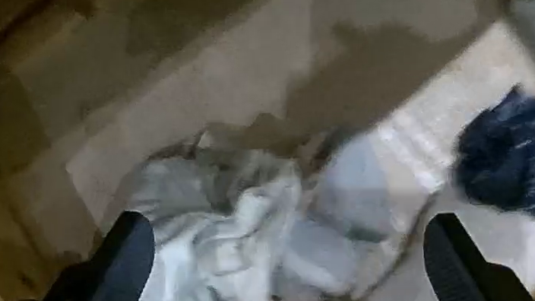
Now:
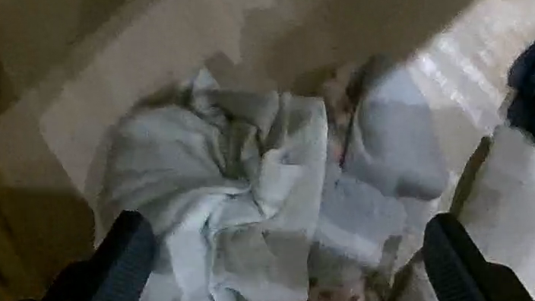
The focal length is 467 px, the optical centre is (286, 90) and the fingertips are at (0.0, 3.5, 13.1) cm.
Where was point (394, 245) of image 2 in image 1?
[348, 278]
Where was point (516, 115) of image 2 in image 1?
[461, 174]
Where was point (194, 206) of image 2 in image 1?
[187, 226]
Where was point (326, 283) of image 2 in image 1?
out of view
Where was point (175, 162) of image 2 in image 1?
[175, 195]
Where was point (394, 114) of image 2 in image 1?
[353, 173]
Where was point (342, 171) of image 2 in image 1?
[308, 215]
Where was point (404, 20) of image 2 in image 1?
[369, 95]
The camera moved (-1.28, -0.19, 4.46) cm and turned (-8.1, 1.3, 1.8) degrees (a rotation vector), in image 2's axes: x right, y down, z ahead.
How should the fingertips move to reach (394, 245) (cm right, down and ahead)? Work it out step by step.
Match in image 1: (348, 278)
Lens distortion: noticeable, but triangulation still works here
With the camera's turn undone = (348, 278) rotated by (8.1, -1.3, -1.8) degrees = (339, 203)
Parallax in x = 339 - 394 = -55 px
Pixels from centre = 339 - 286 = 53 px
Depth = (focal length × move right - pixels from centre × move ahead) / parallax = (467 × (-1.28) - 53 × 4.46) / (-55) = (-597.76 - 236.38) / (-55) = -834.14 / (-55) = 15.2 cm
Right of the camera ≈ 3.7 cm
Down from the camera ≈ 5.4 cm
From the fingertips = (right, down, depth) - fingertips = (3.7, 5.4, 15.2) - (0.0, 3.5, 13.1) = (3.7, 1.9, 2.1) cm
Between the fingers? no
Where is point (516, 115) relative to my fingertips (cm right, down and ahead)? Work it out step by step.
Match in image 1: (461, 174)
Lens distortion: too large to triangulate
Depth by eye ≈ 16.3 cm
Right of the camera ≈ 8.8 cm
Down from the camera ≈ 1.0 cm
From the fingertips = (right, down, depth) - fingertips = (8.8, 1.0, 16.3) - (0.0, 3.5, 13.1) = (8.8, -2.5, 3.2) cm
Between the fingers? no
